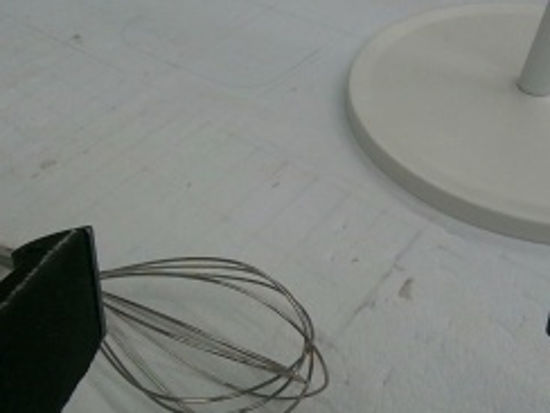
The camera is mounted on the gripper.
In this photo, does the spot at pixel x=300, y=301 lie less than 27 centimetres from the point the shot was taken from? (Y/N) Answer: Y.
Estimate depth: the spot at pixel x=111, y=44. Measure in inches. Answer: From the lens, the spot at pixel x=111, y=44 is about 14.0 inches away.
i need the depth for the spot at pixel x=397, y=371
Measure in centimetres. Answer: Relative to the camera, the spot at pixel x=397, y=371 sits at a depth of 17.4 centimetres.
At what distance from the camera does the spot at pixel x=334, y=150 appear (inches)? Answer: The range from the camera to the spot at pixel x=334, y=150 is 10.3 inches.
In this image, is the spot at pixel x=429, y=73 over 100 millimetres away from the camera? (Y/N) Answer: Y.
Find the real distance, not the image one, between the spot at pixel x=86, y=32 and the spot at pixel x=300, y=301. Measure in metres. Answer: The direct distance between the spot at pixel x=86, y=32 and the spot at pixel x=300, y=301 works out to 0.287 metres.
